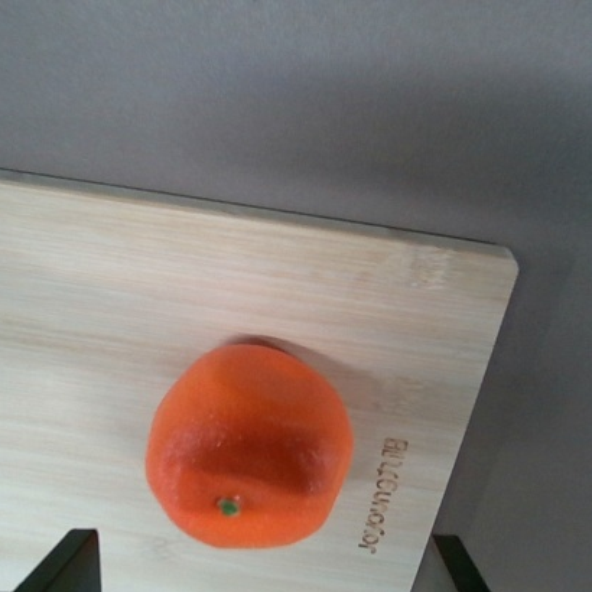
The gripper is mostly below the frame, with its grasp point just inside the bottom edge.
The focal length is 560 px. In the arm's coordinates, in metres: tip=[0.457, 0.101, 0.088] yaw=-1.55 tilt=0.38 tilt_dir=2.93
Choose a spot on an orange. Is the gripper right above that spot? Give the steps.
Orange: at (249, 454)
Where the gripper would land: (275, 505)
Offset right in the image ~ -0.009 m
Offset up in the image ~ 0.019 m
Image right, in the arm's axes = (cos(yaw), sin(yaw)) = (cos(-1.55), sin(-1.55)) = (0.021, -1.000)
Image up, in the arm's axes = (-sin(yaw), cos(yaw)) = (1.000, 0.021)
Move = offset right * image right + offset up * image up = -0.009 * (0.021, -1.000) + 0.019 * (1.000, 0.021) = (0.019, 0.009) m
Goal = tip + move = (0.457, 0.101) + (0.019, 0.009) = (0.476, 0.110) m
Distance to move = sqrt(0.019**2 + 0.009**2) = 0.021 m
Lined up (within 0.02 m)? 0.021 >= 0.02, so no
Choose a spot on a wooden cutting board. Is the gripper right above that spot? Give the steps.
Wooden cutting board: at (31, 311)
Where the gripper would land: (275, 505)
Offset right in the image ~ -0.104 m
Offset up in the image ~ 0.046 m
Image right, in the arm's axes = (cos(yaw), sin(yaw)) = (cos(-1.55), sin(-1.55)) = (0.021, -1.000)
Image up, in the arm's axes = (-sin(yaw), cos(yaw)) = (1.000, 0.021)
Move = offset right * image right + offset up * image up = -0.104 * (0.021, -1.000) + 0.046 * (1.000, 0.021) = (0.044, 0.105) m
Goal = tip + move = (0.457, 0.101) + (0.044, 0.105) = (0.501, 0.206) m
Distance to move = sqrt(0.044**2 + 0.105**2) = 0.114 m
Lined up (within 0.02 m)? 0.114 >= 0.02, so no
